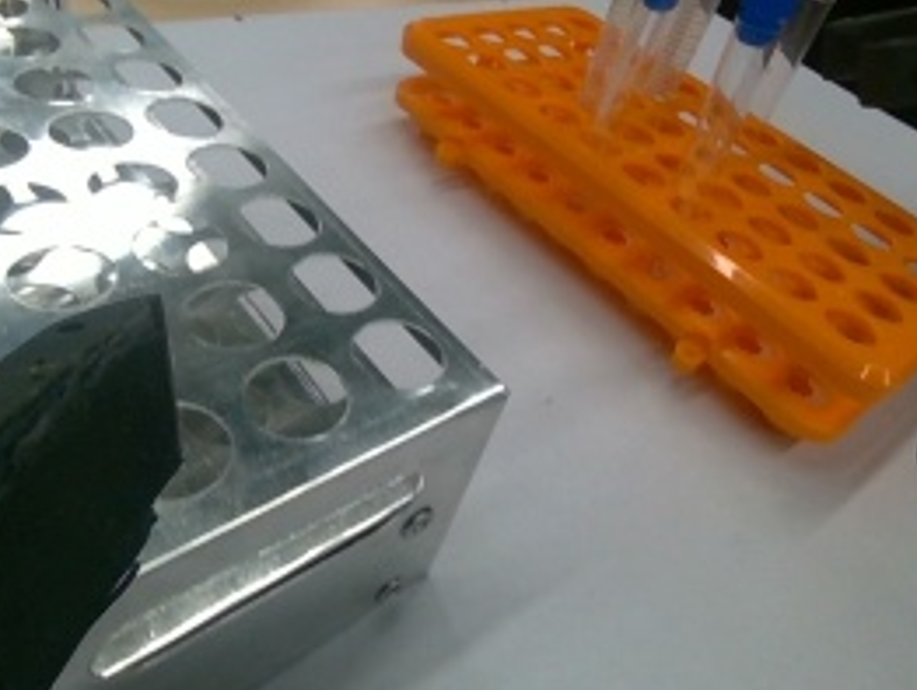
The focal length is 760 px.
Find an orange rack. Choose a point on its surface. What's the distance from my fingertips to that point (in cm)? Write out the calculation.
Where the fingertips would meet: at (536, 321), depth ≈ 11.2 cm
Orange rack: at (796, 281), depth ≈ 25.9 cm
Forward = object depth - fingertip depth = 25.9 - 11.2 = 14.7 cm
Right of the fingertips ≈ 10.2 cm
Down from the fingertips ≈ -1.1 cm
Distance = sqrt(forward^2 + right^2 + down^2) = sqrt(14.7^2 + 10.2^2 + (-1.1)^2) = 17.9 cm
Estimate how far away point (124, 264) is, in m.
0.151
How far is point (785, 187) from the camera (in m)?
0.306
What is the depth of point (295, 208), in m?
0.179
